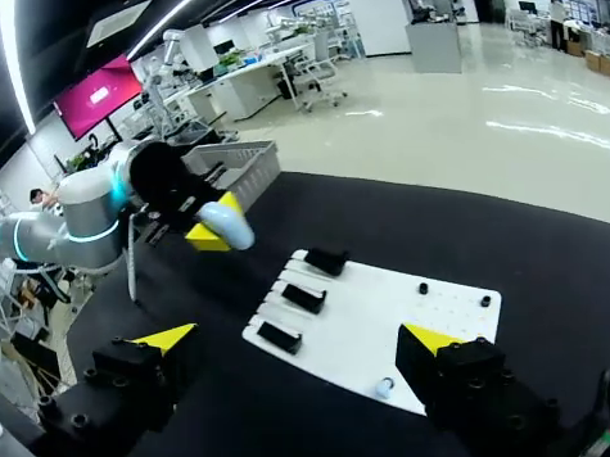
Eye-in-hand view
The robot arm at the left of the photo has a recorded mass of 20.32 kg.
Prompt: Given point 147,344 and point 189,105, return the one farther from the camera.
Response: point 189,105

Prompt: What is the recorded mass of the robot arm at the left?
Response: The recorded mass of the robot arm is 20.32 kg.

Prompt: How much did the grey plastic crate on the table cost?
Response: The price of the crate cannot be determined from the photo.

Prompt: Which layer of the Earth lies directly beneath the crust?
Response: The mantle lies directly beneath the Earth's crust.

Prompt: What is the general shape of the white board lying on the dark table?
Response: Roughly rectangular with rounded corners.

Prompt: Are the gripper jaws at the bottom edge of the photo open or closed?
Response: The gripper jaws are open, with a wide gap between them.

Prompt: For point 497,157 and the spot @ 402,306, whose distance to the camera is larger?
Response: point 497,157

Prompt: What's the camera depth reading for point 279,312? Use m. Roughly is fine.
Response: 0.35 meters

Prompt: Pick the farther one: point 185,334 or point 166,44.
Response: point 166,44

